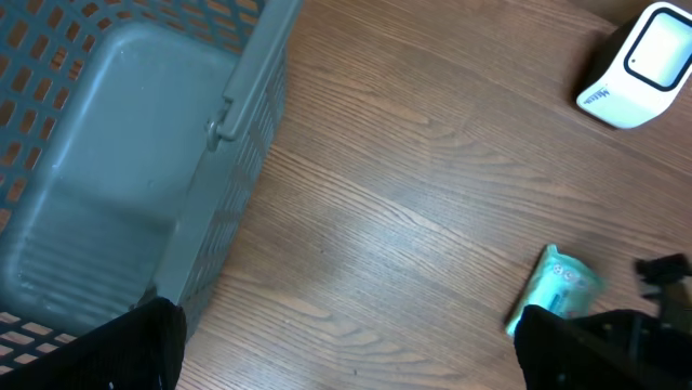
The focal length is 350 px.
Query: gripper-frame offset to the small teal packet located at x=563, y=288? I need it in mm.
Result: 273 millimeters to the right, 226 millimeters down and 274 millimeters forward
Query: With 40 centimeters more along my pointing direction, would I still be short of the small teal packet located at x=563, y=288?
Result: No
